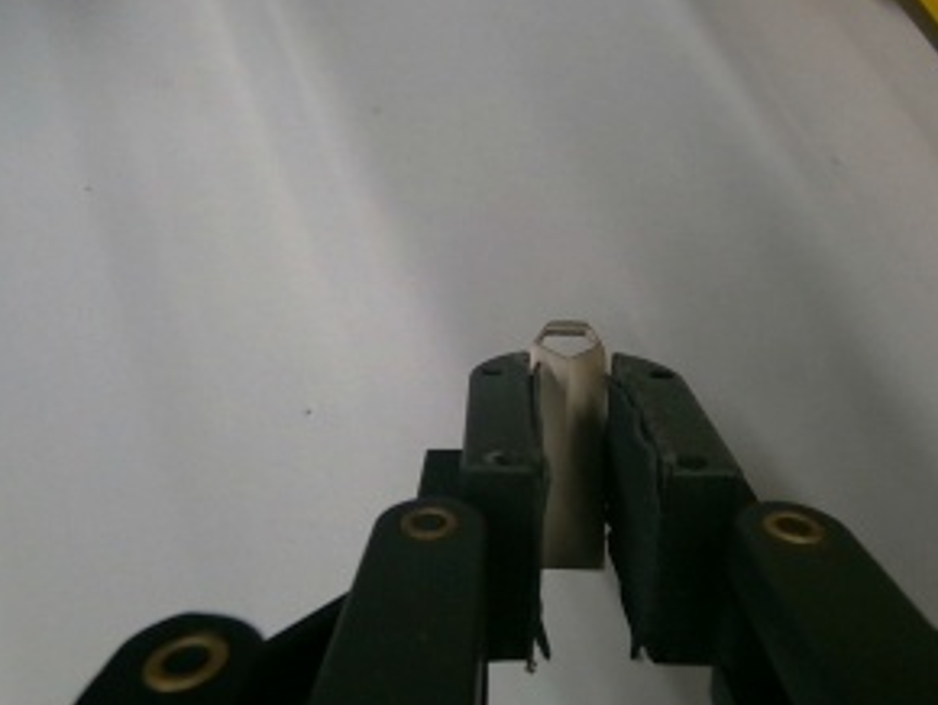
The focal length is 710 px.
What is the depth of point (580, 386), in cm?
9.1
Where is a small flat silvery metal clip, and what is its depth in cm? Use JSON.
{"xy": [570, 441], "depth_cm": 9.1}
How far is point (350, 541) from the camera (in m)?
0.14
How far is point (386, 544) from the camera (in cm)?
6.5
